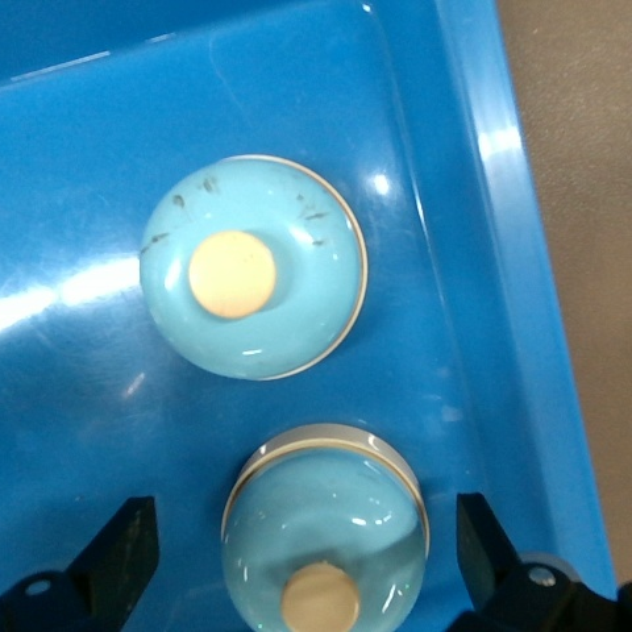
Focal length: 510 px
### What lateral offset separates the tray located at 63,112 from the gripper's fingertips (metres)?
0.072 to the left

